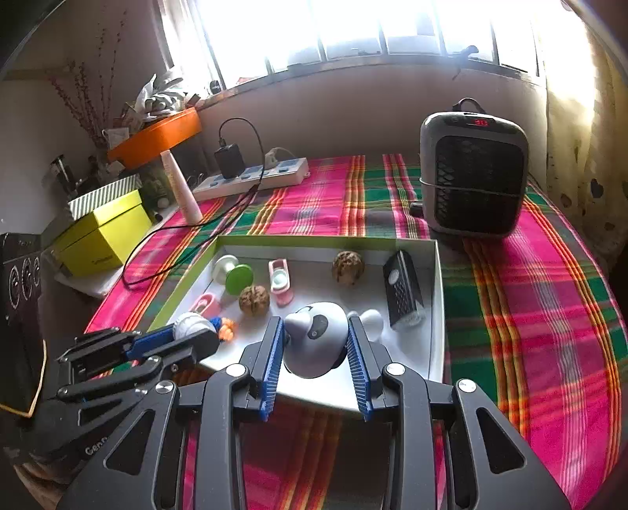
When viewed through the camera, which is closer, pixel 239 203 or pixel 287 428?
pixel 287 428

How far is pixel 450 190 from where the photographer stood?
0.651 feet

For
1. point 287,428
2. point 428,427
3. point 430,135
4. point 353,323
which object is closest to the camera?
point 428,427

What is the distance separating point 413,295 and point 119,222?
52.2 centimetres

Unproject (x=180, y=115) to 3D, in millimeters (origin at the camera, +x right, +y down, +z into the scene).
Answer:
(-322, -362, 447)

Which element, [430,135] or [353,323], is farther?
[430,135]

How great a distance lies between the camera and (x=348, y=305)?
20.6 cm

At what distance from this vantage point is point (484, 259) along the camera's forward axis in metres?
0.203

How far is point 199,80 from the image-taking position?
47.0 cm

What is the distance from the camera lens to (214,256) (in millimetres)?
270

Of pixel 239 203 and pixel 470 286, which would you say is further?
pixel 239 203

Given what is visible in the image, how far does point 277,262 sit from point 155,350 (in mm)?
147

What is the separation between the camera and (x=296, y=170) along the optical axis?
0.403 m

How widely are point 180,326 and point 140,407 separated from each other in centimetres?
8.8

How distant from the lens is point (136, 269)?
343mm

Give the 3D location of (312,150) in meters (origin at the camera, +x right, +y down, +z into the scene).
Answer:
(0.002, -0.279, 0.551)

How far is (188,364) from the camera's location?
0.387 feet

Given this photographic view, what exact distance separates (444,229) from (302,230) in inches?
6.76

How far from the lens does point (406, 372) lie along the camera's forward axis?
75 mm

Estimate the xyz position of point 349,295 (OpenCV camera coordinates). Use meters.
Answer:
(0.034, 0.029, 0.213)

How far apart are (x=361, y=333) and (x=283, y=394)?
0.066 m

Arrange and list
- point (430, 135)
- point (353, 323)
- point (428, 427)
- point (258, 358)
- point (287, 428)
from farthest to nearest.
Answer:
point (430, 135) > point (287, 428) > point (353, 323) > point (258, 358) > point (428, 427)

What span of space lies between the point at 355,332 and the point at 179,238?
0.380 m
